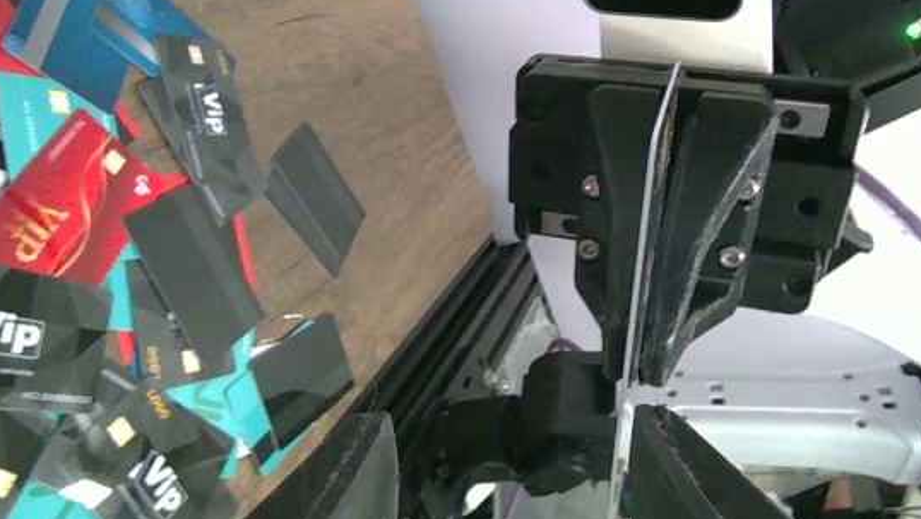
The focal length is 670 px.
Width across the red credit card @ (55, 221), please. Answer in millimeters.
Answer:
53
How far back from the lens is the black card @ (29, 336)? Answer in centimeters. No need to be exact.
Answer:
27
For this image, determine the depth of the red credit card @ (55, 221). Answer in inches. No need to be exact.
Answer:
11
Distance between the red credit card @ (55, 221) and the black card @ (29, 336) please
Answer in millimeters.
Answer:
50
